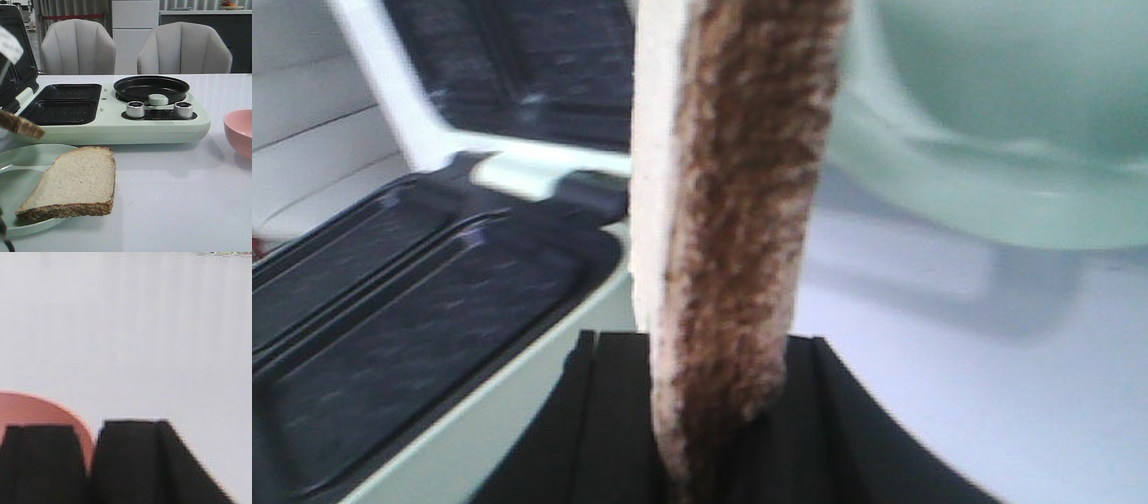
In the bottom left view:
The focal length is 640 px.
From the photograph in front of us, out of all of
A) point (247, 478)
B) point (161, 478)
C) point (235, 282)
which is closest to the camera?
point (161, 478)

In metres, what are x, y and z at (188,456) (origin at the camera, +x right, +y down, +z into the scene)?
(0.010, 0.012, 0.104)

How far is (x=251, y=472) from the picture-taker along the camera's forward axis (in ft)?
1.510

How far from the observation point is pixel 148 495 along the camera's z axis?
99 millimetres

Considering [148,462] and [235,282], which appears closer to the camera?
[148,462]

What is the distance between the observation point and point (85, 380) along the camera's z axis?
55.5cm

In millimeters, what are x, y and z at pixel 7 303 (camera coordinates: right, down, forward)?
(-130, -81, 695)

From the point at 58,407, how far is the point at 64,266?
44.8cm

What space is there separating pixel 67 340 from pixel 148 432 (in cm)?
51.7

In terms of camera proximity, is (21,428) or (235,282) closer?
(21,428)

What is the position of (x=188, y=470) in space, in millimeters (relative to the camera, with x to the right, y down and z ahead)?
(9, 14, 99)

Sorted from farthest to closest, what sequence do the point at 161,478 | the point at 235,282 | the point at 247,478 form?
the point at 235,282 > the point at 247,478 > the point at 161,478

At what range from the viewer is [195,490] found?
0.308 ft

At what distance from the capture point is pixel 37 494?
9.5 cm

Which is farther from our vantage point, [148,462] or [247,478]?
[247,478]

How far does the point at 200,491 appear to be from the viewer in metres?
0.094

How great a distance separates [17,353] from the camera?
59.2 centimetres

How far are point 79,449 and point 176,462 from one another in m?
0.017

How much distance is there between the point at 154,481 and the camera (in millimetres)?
101

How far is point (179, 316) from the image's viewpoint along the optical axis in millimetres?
690

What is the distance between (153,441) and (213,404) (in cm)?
43.1

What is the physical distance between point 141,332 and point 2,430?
27.3 cm

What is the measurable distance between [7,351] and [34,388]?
0.074 metres
